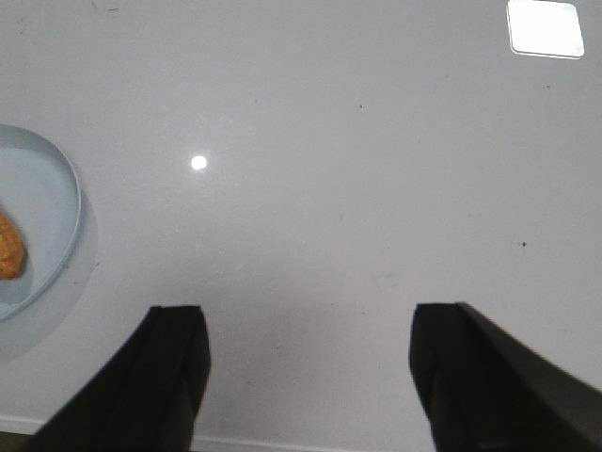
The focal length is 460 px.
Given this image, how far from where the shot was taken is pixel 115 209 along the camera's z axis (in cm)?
38.9

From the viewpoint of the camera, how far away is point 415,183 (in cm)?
40.7

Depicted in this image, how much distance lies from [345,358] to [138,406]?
0.924 feet

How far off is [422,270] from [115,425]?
32.5 cm

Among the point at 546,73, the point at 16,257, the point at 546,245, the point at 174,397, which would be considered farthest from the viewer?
the point at 546,73

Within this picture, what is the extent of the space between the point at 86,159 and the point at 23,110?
0.273 ft

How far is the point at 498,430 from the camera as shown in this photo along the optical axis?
76 mm

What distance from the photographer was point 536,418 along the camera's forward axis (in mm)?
74

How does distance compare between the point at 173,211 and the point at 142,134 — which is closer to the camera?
the point at 173,211

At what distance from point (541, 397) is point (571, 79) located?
0.48m

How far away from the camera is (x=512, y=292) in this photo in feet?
1.21

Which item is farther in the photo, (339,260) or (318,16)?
(318,16)

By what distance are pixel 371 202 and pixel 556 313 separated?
166 millimetres

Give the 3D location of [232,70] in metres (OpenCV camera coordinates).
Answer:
(-0.064, -0.142, 0.455)

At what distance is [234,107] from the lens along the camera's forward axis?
436 millimetres

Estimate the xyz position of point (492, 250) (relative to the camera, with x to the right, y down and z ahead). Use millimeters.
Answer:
(160, 29, 383)

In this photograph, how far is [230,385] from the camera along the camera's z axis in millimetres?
335

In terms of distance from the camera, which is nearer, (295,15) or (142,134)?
(142,134)

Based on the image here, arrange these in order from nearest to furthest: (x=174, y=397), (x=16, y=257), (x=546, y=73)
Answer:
(x=174, y=397) → (x=16, y=257) → (x=546, y=73)

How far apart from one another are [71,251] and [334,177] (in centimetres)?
22.5

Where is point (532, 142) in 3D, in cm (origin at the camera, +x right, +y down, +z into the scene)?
(21.6, -6.6, 42.8)

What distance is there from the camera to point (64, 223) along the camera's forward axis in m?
0.38

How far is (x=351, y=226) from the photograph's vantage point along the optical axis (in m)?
0.39
